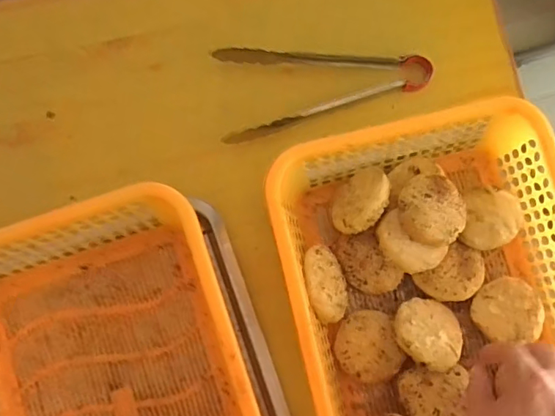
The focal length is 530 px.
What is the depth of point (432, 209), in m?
0.47
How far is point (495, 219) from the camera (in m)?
0.51
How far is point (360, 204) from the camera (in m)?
0.50
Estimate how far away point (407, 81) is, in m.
0.54
